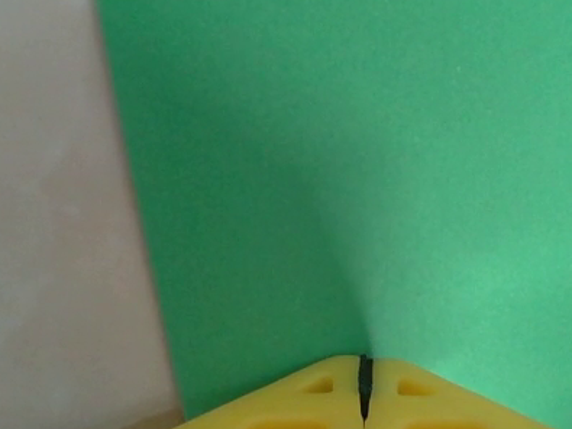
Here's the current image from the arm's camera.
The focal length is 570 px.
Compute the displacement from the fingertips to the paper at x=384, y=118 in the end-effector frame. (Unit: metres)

0.003 m to the right / 0.044 m up / 0.010 m forward.

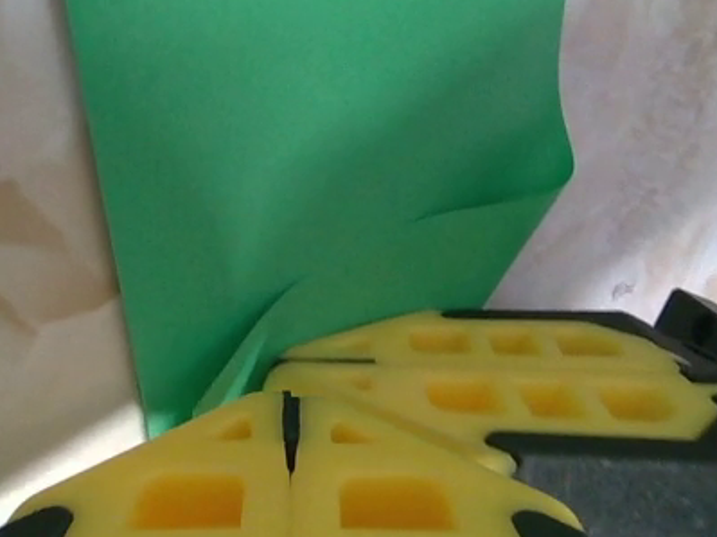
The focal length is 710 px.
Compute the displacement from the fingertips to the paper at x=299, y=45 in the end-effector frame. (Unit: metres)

0.001 m to the right / 0.046 m up / 0.024 m forward.

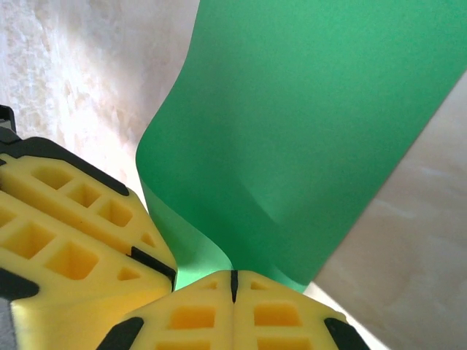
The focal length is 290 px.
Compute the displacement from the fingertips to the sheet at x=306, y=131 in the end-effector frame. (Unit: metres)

0.023 m to the right / 0.046 m up / 0.019 m forward.

